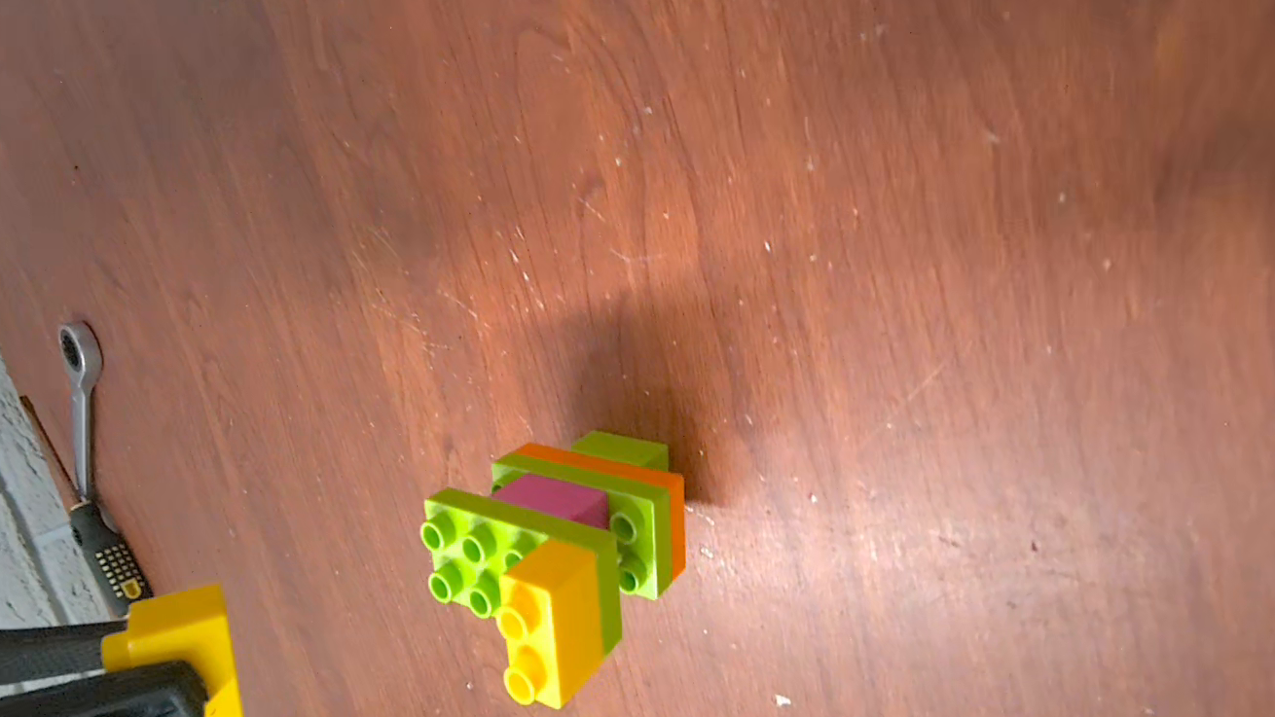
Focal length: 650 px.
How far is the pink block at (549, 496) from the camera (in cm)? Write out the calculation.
Actual size ~ 3.2 cm
Edges: (508, 485), (609, 512)
Size in the image = sqrt((609 - 508)**2 + (512 - 485)**2) = 105 px
Depth = focal length * actual size / size in the image = 650 * 3.2 / 105 = 19.8 cm
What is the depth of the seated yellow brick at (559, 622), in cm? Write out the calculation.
Actual size ~ 2.6 cm
Edges: (498, 628), (601, 619)
Size in the image = sqrt((601 - 498)**2 + (628 - 619)**2) = 103 px
Depth = focal length * actual size / size in the image = 650 * 2.6 / 103 = 16.4 cm
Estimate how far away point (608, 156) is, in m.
0.208
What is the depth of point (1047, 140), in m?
0.150
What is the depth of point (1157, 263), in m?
0.146
